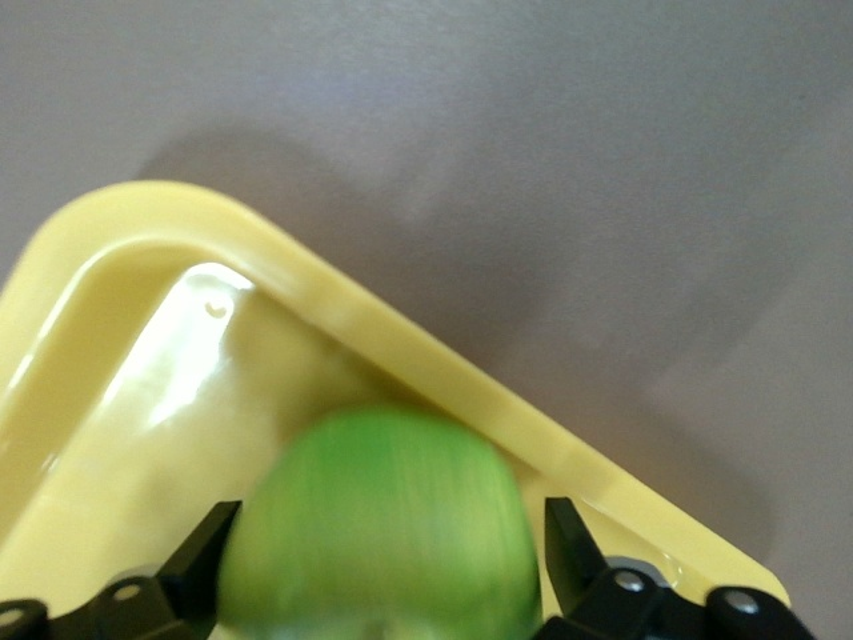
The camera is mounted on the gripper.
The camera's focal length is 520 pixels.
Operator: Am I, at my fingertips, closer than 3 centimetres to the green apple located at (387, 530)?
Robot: no
